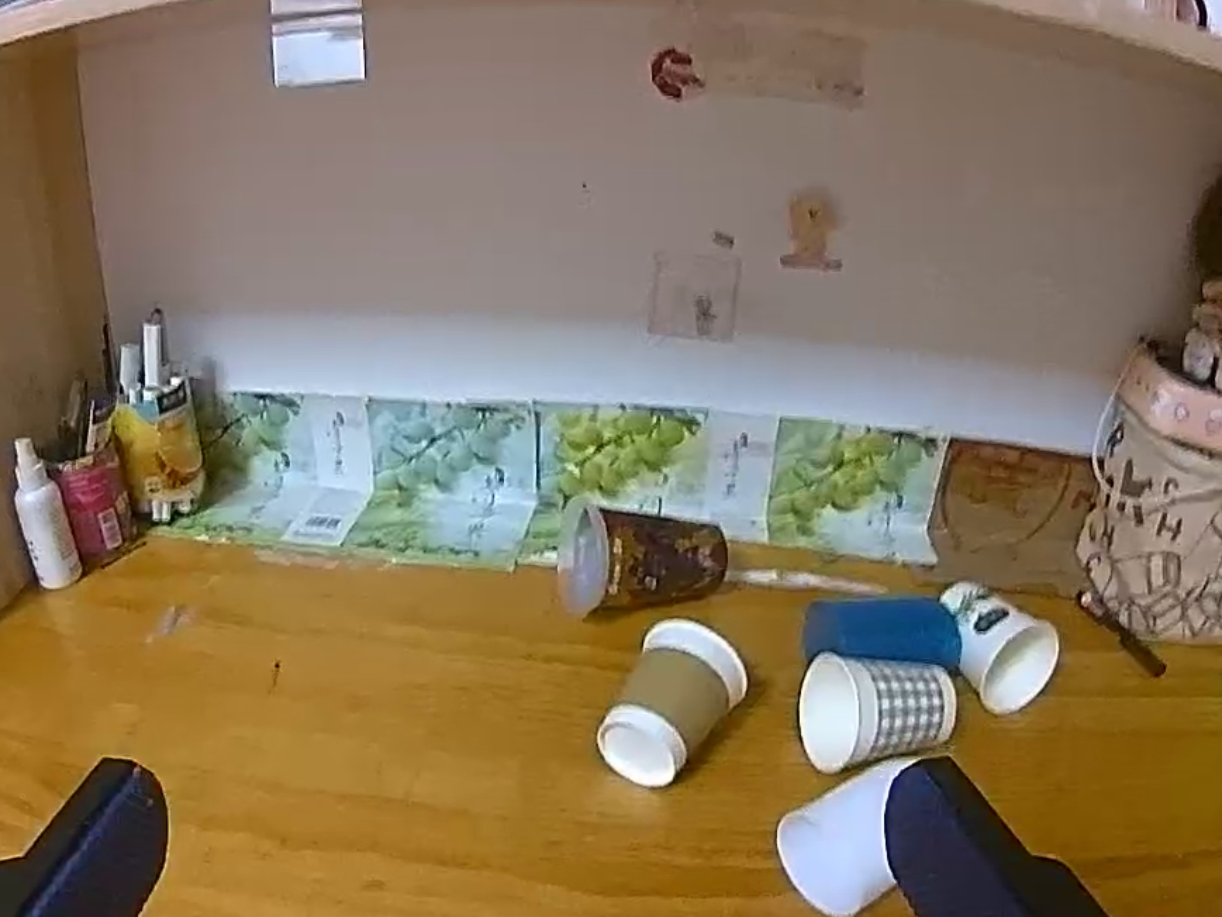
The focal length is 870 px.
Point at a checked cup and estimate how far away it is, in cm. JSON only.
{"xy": [877, 710], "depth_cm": 46.2}
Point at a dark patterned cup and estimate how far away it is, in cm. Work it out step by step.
Pixel: (641, 554)
Opposite edges: (557, 553), (722, 585)
Span in the image = sqrt((722 - 557)^2 + (585 - 553)^2) = 168 px
Real span: about 12.5 cm
Distance = focal length * real span / span in the image = 870 * 12.5 / 168 = 64.7 cm
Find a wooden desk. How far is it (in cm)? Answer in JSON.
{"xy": [306, 844], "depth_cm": 45.3}
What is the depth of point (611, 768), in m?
0.51
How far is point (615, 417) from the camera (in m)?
0.73
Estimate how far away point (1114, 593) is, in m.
0.61
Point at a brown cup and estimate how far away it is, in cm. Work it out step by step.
Pixel: (670, 699)
Opposite edges: (635, 783), (714, 631)
Span in the image = sqrt((714 - 635)^2 + (783 - 631)^2) = 171 px
Real span: about 10.2 cm
Distance = focal length * real span / span in the image = 870 * 10.2 / 171 = 51.9 cm
